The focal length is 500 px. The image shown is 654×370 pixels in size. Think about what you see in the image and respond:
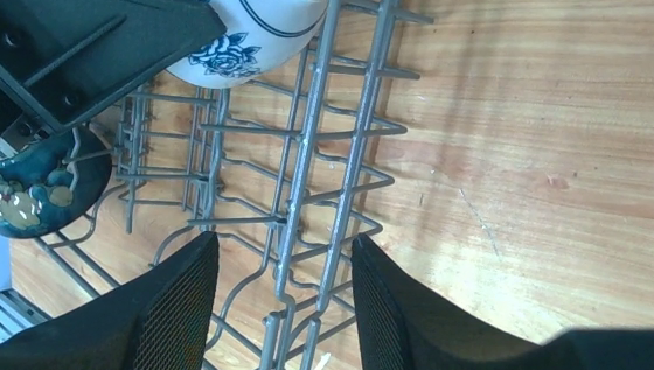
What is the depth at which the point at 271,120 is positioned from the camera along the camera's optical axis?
34.5 cm

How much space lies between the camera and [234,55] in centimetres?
19.8

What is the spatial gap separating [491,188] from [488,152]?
0.060ft

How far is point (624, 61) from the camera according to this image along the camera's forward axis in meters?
0.217

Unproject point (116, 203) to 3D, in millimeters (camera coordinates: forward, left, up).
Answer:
(489, 209, -19)

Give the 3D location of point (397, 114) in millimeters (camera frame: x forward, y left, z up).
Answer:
(285, -40, 40)

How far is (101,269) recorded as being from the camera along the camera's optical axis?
1.678 ft

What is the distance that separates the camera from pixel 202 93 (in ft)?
1.272

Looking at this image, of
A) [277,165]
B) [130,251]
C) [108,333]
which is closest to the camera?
[108,333]

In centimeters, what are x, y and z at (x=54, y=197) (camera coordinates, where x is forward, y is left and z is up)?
(40.6, 22.7, -1.1)

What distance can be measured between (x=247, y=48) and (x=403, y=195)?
5.27 inches

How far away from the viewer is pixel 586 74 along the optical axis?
226 mm

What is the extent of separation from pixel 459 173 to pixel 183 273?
0.628 feet

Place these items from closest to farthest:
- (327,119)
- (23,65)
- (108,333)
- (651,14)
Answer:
1. (108,333)
2. (23,65)
3. (651,14)
4. (327,119)

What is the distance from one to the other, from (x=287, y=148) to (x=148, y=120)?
0.170 m

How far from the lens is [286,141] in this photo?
331 mm

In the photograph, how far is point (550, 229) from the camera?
24.4 centimetres

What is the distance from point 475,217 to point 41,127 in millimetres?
209

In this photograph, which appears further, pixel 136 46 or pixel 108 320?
pixel 136 46

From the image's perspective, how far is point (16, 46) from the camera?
0.600 ft

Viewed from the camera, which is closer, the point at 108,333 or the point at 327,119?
the point at 108,333

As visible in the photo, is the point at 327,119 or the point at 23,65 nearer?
the point at 23,65

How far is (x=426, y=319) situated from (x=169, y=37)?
146mm
